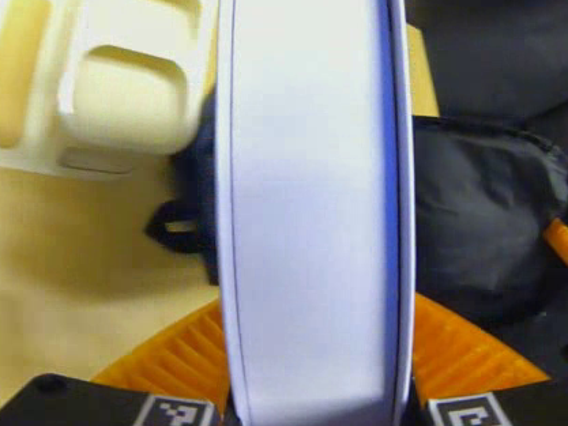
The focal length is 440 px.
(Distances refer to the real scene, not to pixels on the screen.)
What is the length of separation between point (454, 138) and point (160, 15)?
0.999ft

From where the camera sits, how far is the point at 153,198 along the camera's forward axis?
1.340 ft

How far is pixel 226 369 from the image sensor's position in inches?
3.89

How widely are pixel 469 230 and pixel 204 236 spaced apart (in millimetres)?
260

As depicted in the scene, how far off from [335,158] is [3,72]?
368 mm

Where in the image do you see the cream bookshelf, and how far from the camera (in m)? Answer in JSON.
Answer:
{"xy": [98, 23], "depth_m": 0.238}

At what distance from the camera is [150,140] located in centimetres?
27.3

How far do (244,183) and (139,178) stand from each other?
0.340 meters

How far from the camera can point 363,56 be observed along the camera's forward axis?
8.3cm

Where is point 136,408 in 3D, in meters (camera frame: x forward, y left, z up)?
(0.075, 0.029, -0.046)

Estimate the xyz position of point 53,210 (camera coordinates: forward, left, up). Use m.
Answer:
(0.342, 0.200, -0.009)

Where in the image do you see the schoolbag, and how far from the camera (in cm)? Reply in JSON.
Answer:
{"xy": [492, 214], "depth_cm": 39.3}

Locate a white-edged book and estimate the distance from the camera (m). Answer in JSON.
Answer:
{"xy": [312, 214], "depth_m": 0.088}

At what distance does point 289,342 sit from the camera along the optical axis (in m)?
0.093

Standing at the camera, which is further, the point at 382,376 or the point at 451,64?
the point at 451,64

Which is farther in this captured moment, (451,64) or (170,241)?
(451,64)

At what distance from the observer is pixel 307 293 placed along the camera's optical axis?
0.091 metres

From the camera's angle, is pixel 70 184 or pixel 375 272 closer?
pixel 375 272

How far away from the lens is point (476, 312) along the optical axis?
1.373 ft

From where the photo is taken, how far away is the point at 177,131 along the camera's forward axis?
0.280m
